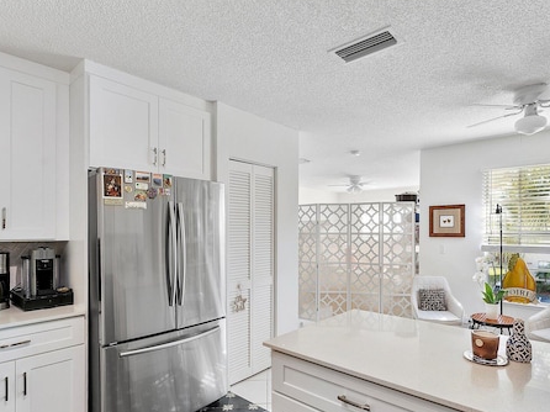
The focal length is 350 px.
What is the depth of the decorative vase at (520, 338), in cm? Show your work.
Edges: (518, 318), (518, 362)
Actual size: about 17.1 cm
Size in pixels = 362 - 318 = 44 px
Distance from the camera = focal length * actual size / size in pixels = 350 * 17.1 / 44 = 136.0 cm
